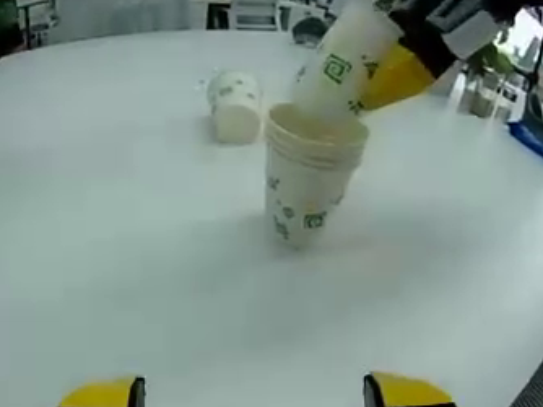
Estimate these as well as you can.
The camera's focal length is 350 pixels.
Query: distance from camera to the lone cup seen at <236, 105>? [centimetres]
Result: 37.0 centimetres
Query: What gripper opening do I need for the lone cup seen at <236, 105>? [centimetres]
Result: 6.0 centimetres
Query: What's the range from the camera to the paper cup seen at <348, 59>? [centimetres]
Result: 19.2 centimetres
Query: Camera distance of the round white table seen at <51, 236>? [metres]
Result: 0.264 metres
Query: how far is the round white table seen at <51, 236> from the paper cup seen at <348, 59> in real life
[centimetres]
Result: 27.1 centimetres
